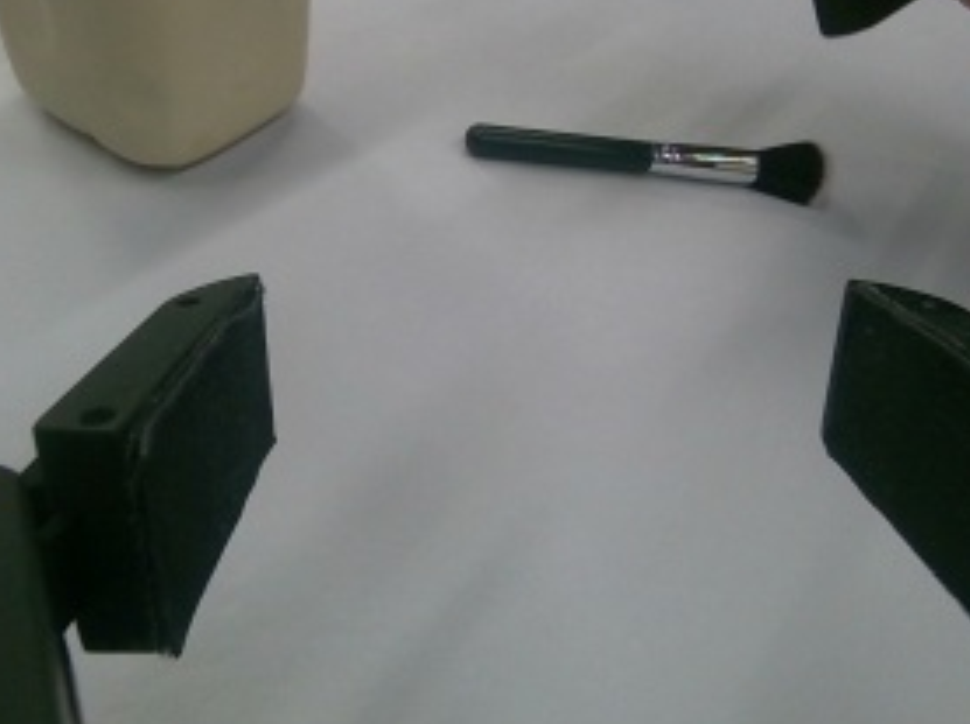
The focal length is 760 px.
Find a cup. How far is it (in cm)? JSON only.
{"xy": [152, 15], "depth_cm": 20.9}
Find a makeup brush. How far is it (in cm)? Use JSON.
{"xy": [642, 159], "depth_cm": 29.9}
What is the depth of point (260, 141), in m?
0.278
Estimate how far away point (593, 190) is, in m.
0.294
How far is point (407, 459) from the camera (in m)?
0.202
